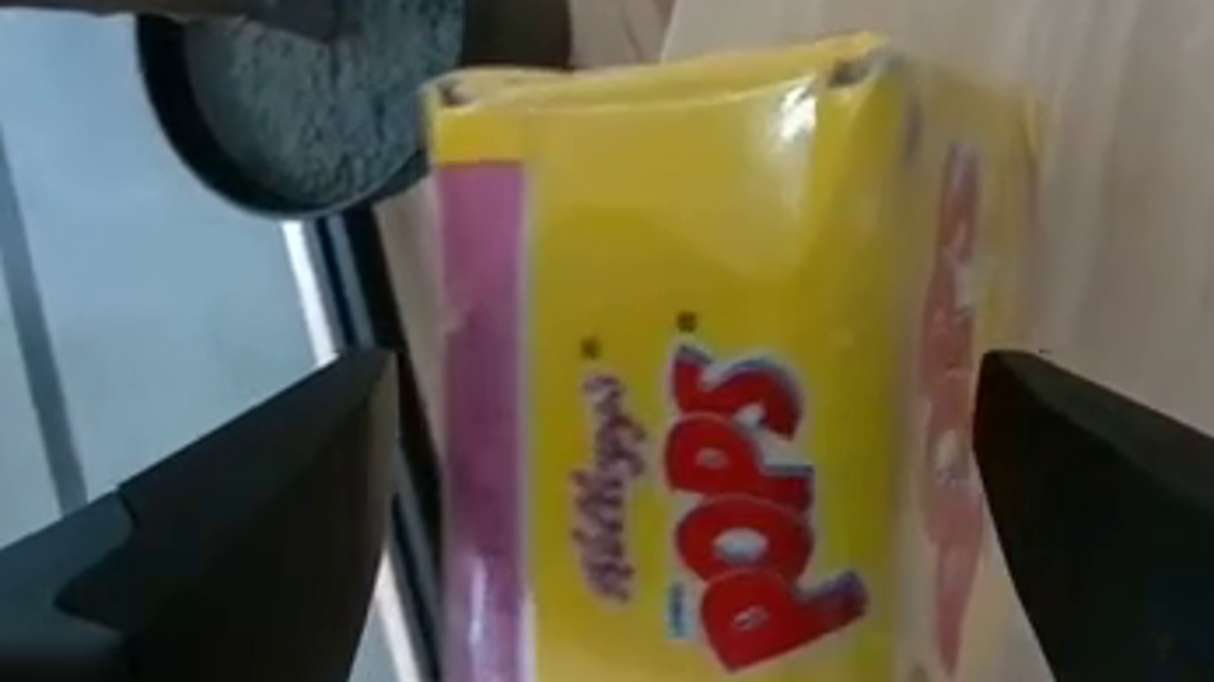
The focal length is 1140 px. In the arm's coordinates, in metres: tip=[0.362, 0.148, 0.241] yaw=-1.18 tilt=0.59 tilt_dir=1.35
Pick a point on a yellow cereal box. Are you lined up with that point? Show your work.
Yellow cereal box: at (701, 459)
Going straight down, the gripper lands at: (703, 406)
Gap right in the image ≈ 0.009 m
Gap up in the image ≈ 0.001 m
Image right, in the arm's axes = (cos(yaw), sin(yaw)) = (cos(-1.18), sin(-1.18)) = (0.381, -0.925)
Image up, in the arm's axes = (-sin(yaw), cos(yaw)) = (0.925, 0.381)
Move = gap right × image right + gap up × image up = 0.009 × (0.381, -0.925) + 0.001 × (0.925, 0.381) = (0.004, -0.008) m
Goal = tip + move = (0.362, 0.148) + (0.004, -0.008) = (0.366, 0.140) m
Distance to move = √(0.004² + (-0.008)²) = 0.009 m
Lined up (within 0.02 m)? 0.009 < 0.02, so yes
